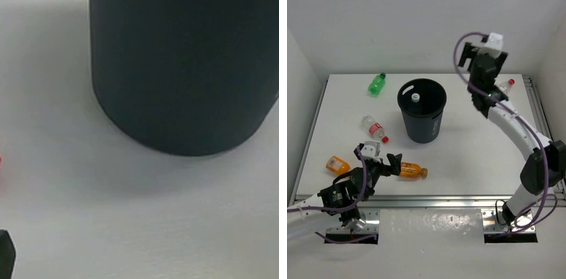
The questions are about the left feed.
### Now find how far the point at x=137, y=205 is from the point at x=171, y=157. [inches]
2.0

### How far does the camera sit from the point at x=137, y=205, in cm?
37.5

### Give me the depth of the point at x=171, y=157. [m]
0.402

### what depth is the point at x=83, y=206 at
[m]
0.370

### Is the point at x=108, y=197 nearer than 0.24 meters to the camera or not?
no

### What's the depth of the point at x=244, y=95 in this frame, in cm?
34.5

